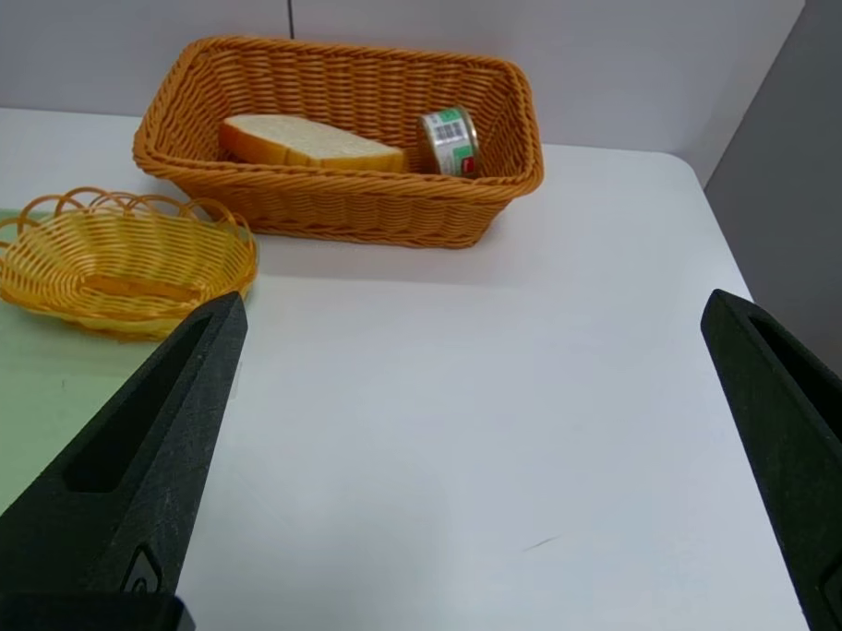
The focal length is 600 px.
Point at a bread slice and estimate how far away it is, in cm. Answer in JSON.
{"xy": [265, 139], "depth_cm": 45.4}
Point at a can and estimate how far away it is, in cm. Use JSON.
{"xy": [450, 148], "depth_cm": 47.8}
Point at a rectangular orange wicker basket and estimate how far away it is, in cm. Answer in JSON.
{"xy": [360, 89], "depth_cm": 53.9}
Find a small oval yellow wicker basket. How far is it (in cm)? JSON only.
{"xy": [114, 264], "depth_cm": 43.6}
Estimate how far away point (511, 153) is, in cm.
47.7
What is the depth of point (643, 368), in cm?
43.3
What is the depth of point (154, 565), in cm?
7.7
